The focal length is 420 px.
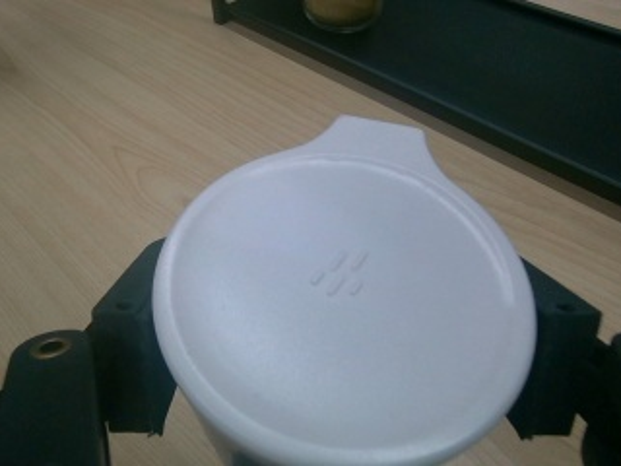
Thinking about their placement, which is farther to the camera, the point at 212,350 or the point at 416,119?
the point at 416,119

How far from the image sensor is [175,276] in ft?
0.25

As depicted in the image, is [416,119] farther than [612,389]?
Yes

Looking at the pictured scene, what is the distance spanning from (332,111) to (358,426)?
30.6 centimetres

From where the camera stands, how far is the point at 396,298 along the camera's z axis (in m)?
0.08

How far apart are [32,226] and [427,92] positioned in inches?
12.23

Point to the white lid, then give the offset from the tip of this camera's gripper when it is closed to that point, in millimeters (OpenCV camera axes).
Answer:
(344, 315), offset (4, 8, -37)

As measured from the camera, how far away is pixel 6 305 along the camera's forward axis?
8.67 inches

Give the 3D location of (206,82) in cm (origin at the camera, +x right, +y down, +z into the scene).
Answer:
(-9.1, -13.1, 36.2)

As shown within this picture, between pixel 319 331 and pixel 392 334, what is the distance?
13 millimetres

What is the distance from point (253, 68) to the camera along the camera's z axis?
0.38 meters

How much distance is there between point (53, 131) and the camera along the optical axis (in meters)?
0.31

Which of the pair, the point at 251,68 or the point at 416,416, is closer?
the point at 416,416

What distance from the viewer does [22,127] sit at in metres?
0.31

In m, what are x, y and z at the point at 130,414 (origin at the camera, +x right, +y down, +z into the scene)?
(-0.032, 0.033, 0.074)

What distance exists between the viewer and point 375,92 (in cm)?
36.1

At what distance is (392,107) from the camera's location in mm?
348

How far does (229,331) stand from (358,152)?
0.06 meters
